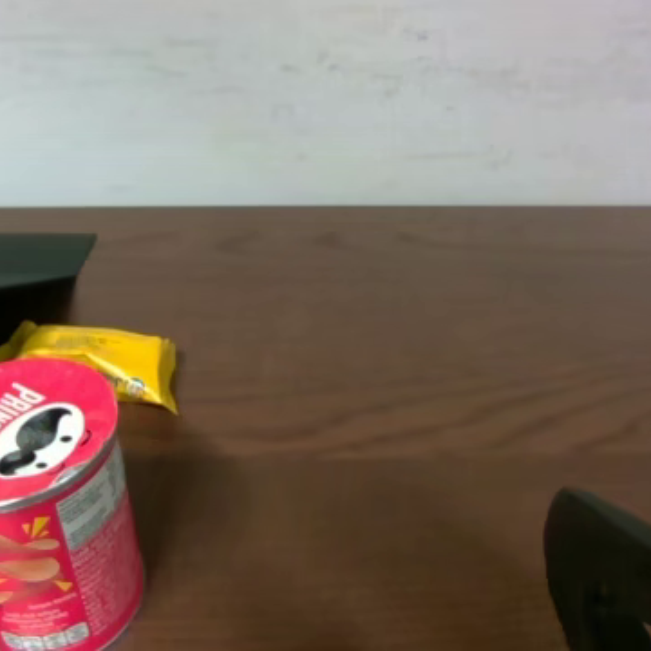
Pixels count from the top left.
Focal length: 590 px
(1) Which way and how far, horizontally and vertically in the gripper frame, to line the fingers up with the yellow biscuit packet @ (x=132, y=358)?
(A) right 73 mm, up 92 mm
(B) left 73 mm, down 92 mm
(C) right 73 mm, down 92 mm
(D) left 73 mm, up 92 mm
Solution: B
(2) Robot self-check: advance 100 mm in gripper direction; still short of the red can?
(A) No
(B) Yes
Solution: A
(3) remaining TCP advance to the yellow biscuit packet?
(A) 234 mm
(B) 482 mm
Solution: A
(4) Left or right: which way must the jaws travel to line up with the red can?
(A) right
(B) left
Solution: B
